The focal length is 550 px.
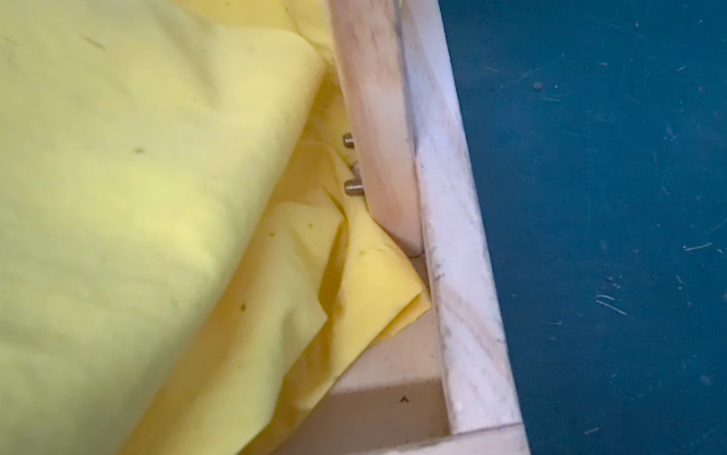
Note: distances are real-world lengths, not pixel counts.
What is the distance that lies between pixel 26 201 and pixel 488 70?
21.0 centimetres

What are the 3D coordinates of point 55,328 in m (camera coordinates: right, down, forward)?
(-0.046, 0.016, 0.097)

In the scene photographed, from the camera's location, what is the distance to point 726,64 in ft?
0.842

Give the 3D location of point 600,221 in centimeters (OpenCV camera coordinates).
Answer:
(9.6, -0.3, 20.8)

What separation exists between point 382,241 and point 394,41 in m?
0.064

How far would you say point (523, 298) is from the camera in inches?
7.56

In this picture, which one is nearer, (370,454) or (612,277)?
(370,454)

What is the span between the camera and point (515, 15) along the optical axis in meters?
0.297

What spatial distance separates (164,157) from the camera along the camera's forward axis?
13.2cm

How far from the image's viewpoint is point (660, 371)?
16.7cm

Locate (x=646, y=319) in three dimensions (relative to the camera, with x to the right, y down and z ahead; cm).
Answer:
(10.3, 3.0, 17.9)

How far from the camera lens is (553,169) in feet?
0.749

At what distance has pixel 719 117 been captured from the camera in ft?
0.772

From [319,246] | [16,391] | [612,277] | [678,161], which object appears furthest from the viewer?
[678,161]

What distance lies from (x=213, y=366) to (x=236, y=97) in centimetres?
6.6

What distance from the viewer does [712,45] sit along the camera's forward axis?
0.267 metres

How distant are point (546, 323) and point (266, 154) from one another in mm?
107

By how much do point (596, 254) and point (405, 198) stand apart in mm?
87

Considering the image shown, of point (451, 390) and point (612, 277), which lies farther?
point (612, 277)

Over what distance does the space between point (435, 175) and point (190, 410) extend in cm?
8.1

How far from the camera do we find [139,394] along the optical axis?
10.1 cm

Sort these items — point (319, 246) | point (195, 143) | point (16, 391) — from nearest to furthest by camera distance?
point (16, 391) < point (195, 143) < point (319, 246)

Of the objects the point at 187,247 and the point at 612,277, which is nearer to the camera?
the point at 187,247
